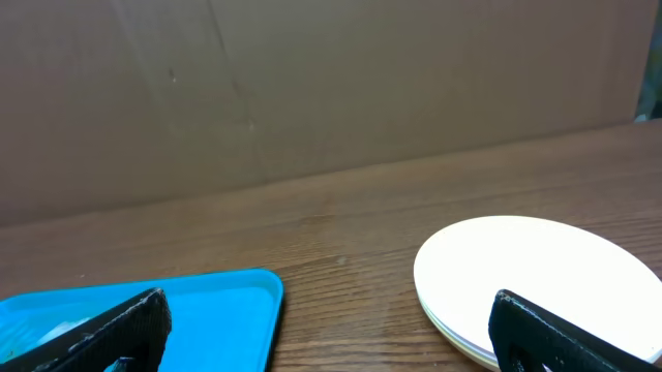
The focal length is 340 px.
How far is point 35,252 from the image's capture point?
58.6cm

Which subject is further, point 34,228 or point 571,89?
point 34,228

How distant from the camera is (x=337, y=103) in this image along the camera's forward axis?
0.574m

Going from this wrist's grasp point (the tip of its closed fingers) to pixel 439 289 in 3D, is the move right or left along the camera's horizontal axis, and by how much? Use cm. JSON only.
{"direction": "right", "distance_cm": 10.3}

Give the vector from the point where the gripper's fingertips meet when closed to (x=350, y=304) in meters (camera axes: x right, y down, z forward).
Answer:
(0.022, 0.085, 0.241)

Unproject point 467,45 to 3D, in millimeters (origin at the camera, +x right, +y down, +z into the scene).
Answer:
(218, -218, 523)

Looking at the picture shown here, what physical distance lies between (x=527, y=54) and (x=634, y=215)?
0.948 feet

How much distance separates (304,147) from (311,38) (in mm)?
185

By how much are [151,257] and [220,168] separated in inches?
8.36

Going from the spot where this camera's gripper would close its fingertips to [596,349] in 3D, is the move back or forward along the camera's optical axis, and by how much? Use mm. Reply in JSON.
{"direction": "back", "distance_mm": 34}

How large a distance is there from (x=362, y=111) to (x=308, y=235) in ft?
0.798

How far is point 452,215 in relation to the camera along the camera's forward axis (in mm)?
437

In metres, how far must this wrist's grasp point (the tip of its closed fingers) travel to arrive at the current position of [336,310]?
0.253

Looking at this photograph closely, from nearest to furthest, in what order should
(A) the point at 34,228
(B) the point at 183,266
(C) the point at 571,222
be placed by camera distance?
(C) the point at 571,222, (B) the point at 183,266, (A) the point at 34,228

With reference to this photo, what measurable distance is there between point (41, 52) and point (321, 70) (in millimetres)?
460

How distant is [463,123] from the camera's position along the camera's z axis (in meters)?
0.582

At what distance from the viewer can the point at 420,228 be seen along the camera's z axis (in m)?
0.425

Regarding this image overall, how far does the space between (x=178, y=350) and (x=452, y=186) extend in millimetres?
409

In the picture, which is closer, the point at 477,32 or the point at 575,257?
the point at 575,257

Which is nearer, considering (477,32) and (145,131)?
(477,32)

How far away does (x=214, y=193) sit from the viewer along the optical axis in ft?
2.181

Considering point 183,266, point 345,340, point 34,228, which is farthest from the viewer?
point 34,228

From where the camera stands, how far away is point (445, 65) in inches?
21.20

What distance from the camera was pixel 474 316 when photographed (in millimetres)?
284

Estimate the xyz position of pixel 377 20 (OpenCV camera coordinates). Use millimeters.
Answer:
(75, -252, 511)

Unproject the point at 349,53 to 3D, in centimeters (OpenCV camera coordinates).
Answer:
(3.4, -21.0, 53.5)

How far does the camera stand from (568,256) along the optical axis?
12.54 inches
